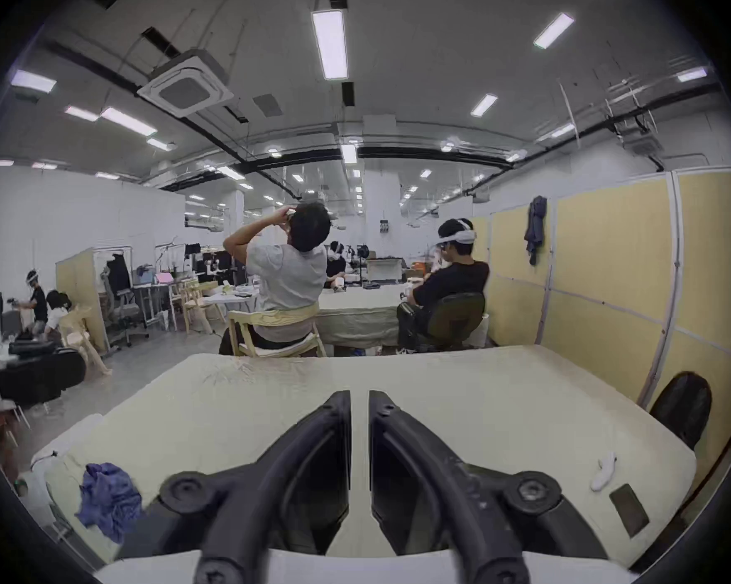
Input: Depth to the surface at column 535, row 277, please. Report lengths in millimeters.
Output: ~1522 mm
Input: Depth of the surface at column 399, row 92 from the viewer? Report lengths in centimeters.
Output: ~468.5 cm
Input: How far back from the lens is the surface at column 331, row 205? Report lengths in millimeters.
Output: ~8373 mm
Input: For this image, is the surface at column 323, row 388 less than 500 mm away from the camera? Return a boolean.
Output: false
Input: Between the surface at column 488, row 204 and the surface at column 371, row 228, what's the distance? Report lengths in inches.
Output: ~241.4 in
